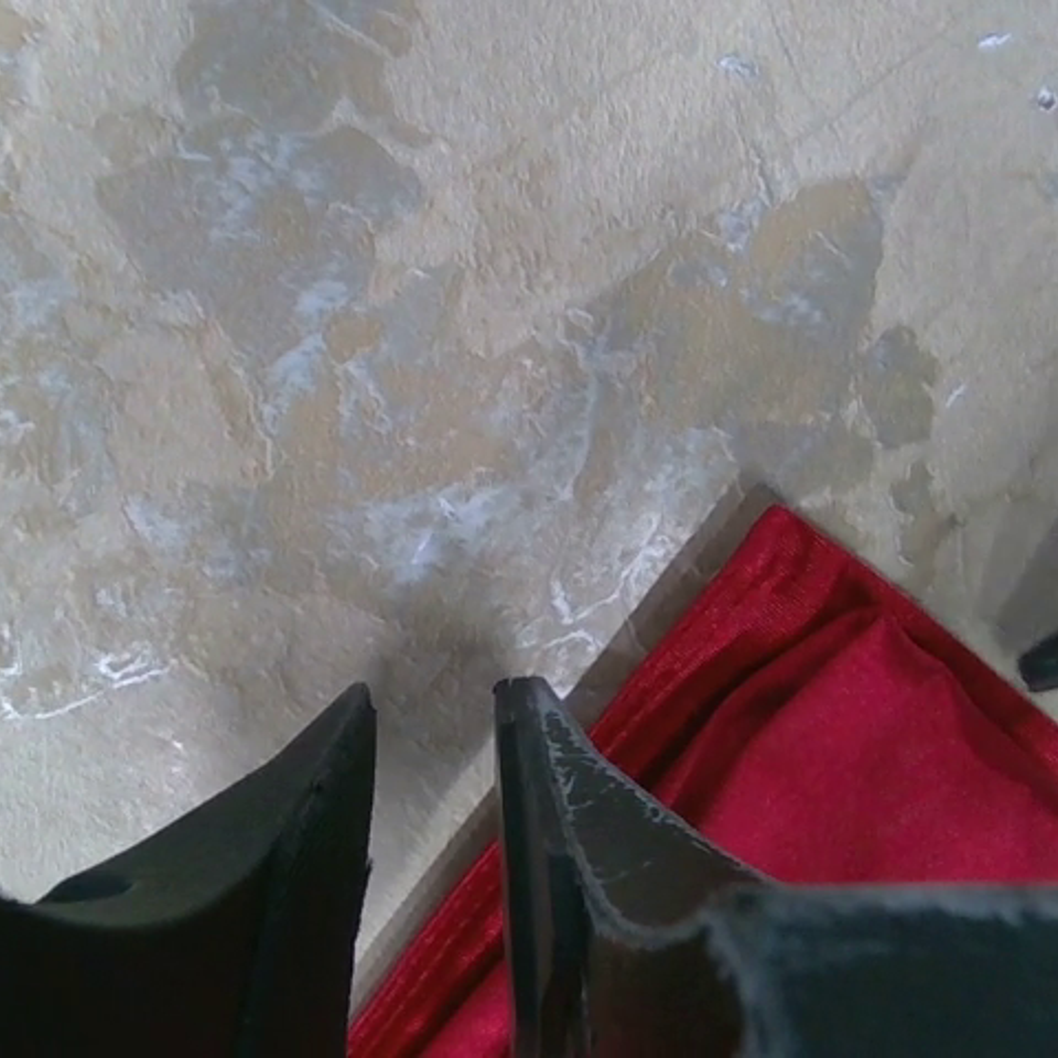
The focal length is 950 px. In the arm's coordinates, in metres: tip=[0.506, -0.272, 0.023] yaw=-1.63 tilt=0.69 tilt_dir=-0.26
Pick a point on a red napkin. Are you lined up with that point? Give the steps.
Red napkin: pixel (825, 732)
Where the gripper would land if lowered straight down: (445, 687)
Offset right in the picture ≈ 0.064 m
Offset up in the picture ≈ -0.009 m
Picture right, in the arm's axes = (cos(yaw), sin(yaw)) = (cos(-1.63), sin(-1.63)) = (-0.059, -0.998)
Picture up, in the arm's axes = (-sin(yaw), cos(yaw)) = (0.998, -0.059)
Move = offset right * picture right + offset up * picture up = 0.064 * (-0.059, -0.998) + (-0.009) * (0.998, -0.059) = (-0.013, -0.063) m
Goal = tip + move = (0.506, -0.272) + (-0.013, -0.063) = (0.493, -0.335) m
Length of the move = sqrt((-0.013)^2 + (-0.063)^2) = 0.064 m
Lined up (within 0.02 m)? 0.064 >= 0.02, so no
